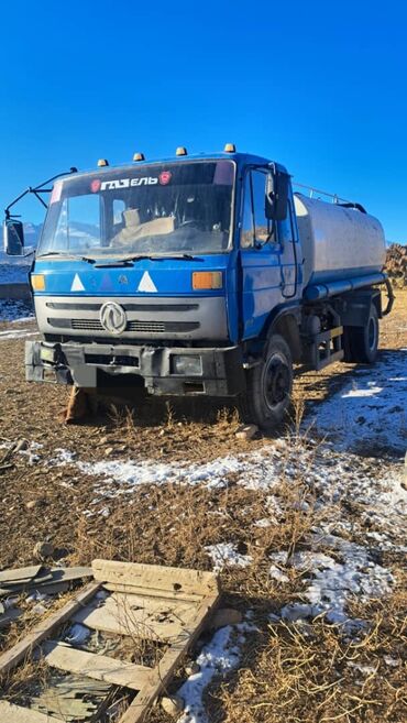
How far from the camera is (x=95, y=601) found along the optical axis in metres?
3.14

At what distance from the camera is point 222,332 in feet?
16.7

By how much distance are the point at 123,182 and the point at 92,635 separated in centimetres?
426

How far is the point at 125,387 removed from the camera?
605 cm

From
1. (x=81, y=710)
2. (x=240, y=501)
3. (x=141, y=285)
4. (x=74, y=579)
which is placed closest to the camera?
(x=81, y=710)

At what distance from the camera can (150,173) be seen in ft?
18.4

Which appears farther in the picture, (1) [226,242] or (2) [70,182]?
(2) [70,182]

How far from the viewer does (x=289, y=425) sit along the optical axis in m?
6.32

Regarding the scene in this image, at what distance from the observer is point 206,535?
3.81 meters

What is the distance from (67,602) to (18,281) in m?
26.4

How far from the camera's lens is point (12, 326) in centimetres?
1872

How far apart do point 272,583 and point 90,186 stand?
14.3ft

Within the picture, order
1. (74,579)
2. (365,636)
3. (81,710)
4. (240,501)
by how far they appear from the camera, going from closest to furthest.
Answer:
(81,710) → (365,636) → (74,579) → (240,501)

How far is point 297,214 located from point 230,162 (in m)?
2.58

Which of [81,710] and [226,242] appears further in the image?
[226,242]

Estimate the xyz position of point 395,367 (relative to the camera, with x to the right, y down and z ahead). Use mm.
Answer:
(3171, 91, 9617)

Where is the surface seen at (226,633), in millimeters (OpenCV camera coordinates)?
(110, 1324, 2836)

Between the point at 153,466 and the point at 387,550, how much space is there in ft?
7.22

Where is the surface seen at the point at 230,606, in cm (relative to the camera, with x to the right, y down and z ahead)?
(14, 129, 306)

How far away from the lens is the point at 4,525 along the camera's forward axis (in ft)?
13.7

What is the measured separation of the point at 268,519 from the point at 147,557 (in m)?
0.93

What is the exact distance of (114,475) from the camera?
4.97 m

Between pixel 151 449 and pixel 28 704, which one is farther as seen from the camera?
pixel 151 449
